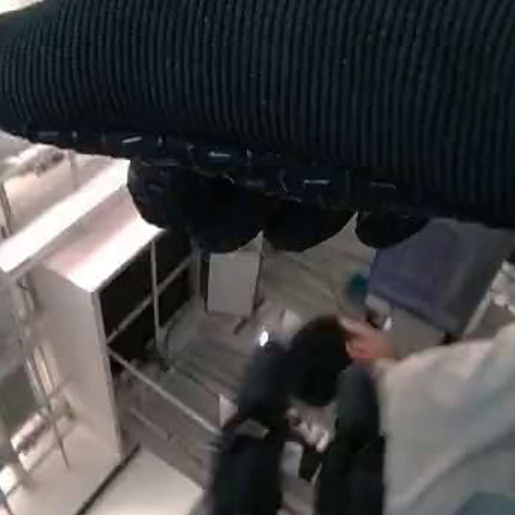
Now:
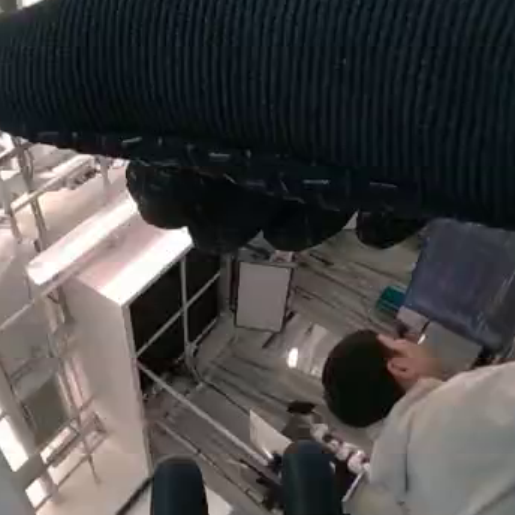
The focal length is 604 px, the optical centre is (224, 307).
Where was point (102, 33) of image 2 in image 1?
on the gripper
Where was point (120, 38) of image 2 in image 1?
on the gripper
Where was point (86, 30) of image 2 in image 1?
on the gripper
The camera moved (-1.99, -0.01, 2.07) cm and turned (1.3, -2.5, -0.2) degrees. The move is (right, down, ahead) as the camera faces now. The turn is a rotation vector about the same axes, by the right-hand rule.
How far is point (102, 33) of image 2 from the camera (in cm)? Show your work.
Same point in image 1: it moves with the camera, so can't triangulate
Estimated depth ≈ 7.5 cm
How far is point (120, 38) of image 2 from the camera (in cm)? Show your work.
Same point in image 1: it moves with the camera, so can't triangulate
Estimated depth ≈ 7.4 cm
